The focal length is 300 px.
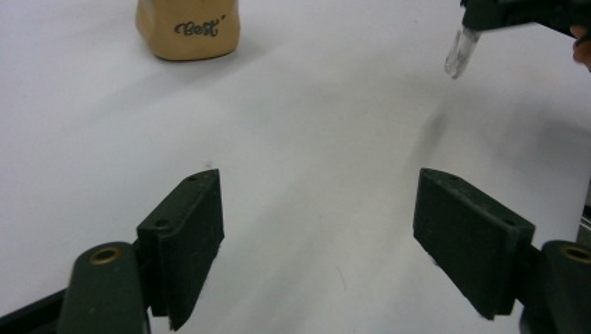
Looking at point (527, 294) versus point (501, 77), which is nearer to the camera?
point (527, 294)

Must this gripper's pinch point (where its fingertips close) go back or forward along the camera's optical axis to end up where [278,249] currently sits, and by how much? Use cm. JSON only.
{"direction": "forward", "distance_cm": 6.3}

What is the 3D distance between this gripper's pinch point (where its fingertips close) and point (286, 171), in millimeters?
97

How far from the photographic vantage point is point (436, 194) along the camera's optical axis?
0.089 m

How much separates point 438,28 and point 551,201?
0.776 ft

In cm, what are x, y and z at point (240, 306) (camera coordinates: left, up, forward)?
(2.7, -7.2, 15.5)

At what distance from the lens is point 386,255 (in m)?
0.185

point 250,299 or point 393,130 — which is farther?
point 393,130

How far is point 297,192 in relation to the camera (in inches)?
7.88

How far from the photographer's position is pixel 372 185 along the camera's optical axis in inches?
8.39

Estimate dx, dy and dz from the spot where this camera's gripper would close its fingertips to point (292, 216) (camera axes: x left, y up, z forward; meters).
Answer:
(0.012, -0.025, 0.077)

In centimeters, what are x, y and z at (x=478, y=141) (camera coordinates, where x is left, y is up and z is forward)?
(-16.0, 2.2, 25.9)

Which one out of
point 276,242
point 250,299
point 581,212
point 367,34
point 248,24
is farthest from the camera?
point 367,34

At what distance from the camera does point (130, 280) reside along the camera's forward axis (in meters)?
0.057

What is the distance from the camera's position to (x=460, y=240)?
8.0 centimetres

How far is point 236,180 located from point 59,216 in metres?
0.100

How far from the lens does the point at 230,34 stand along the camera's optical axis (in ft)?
0.828

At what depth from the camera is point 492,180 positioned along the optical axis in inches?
9.26

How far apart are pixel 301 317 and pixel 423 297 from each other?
72 mm

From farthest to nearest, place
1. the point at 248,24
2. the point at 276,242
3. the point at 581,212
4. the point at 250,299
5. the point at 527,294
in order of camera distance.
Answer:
the point at 248,24 > the point at 581,212 > the point at 276,242 > the point at 250,299 > the point at 527,294

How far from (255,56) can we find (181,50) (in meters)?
0.066

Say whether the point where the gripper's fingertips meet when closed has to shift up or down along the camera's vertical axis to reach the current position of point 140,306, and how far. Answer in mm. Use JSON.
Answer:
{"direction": "down", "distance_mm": 17}

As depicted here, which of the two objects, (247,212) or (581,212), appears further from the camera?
(581,212)

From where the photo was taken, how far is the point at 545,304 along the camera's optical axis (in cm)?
6.0

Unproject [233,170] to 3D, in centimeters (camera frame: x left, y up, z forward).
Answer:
(4.0, -0.3, 20.2)

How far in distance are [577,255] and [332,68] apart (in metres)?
0.248

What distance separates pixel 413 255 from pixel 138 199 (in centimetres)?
17.1
